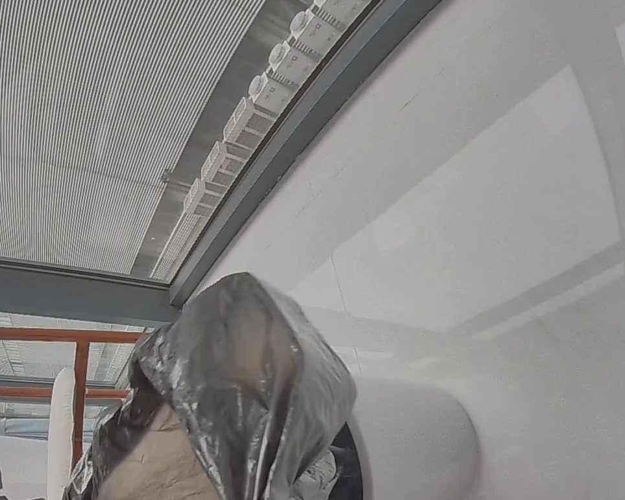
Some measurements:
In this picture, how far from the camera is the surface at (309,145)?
approximately 73.4 cm
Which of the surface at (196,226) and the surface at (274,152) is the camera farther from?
the surface at (196,226)
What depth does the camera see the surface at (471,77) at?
approximately 47.1 cm
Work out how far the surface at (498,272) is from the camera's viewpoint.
approximately 38.6 cm
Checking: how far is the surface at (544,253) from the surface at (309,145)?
approximately 51.2 cm
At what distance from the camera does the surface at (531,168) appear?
approximately 38.2 cm
